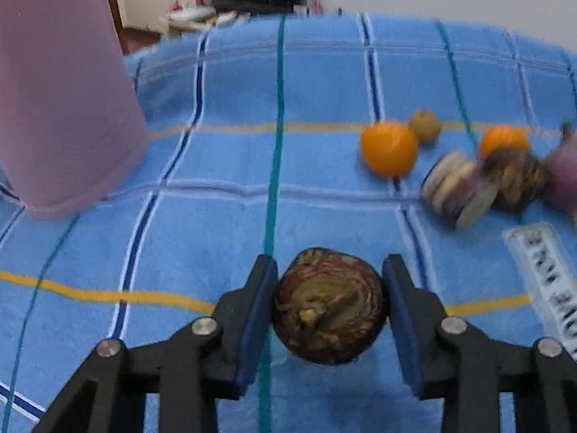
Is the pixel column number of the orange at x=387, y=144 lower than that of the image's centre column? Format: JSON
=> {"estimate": "no"}
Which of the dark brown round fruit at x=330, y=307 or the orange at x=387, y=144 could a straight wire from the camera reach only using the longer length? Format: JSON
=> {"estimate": "the orange"}
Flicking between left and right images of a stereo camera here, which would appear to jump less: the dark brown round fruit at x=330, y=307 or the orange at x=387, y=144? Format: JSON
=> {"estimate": "the orange"}
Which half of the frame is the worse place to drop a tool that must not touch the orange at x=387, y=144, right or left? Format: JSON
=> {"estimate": "right"}
